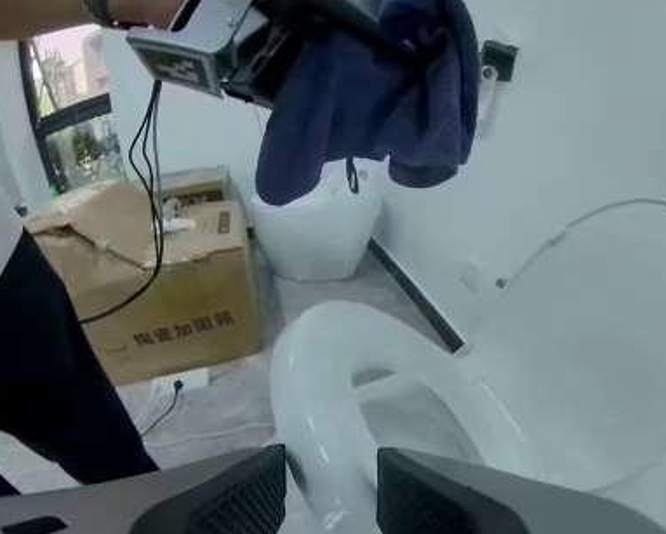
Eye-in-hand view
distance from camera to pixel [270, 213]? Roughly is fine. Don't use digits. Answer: forty-seven inches
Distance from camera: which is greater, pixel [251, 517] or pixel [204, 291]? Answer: pixel [204, 291]
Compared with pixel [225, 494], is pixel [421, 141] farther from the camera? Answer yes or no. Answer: yes
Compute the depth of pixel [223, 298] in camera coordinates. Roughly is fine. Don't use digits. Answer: thirty-one inches
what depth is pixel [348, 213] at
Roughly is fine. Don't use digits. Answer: forty-eight inches
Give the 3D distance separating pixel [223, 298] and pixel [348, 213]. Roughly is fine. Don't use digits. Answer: twenty-seven inches
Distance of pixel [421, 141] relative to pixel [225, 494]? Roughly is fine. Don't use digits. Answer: seven inches
